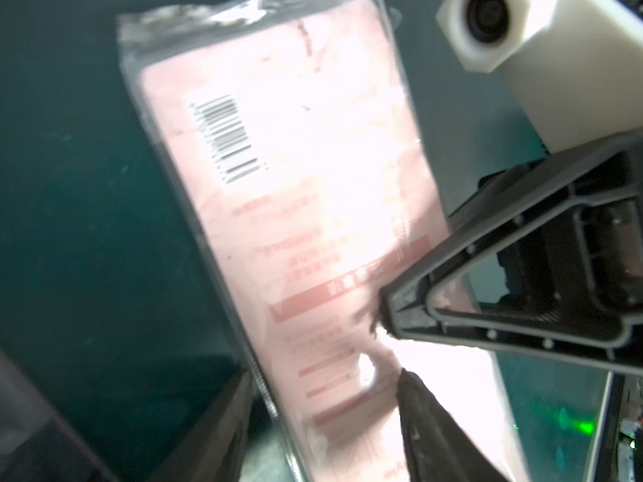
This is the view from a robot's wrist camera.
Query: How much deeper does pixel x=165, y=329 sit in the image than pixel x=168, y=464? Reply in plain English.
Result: The offset in depth of pixel x=165, y=329 relative to pixel x=168, y=464 is 22 millimeters.
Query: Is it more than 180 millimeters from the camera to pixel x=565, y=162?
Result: No.
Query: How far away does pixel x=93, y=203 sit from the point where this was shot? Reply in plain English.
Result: Pixel x=93, y=203 is at a depth of 78 millimeters.
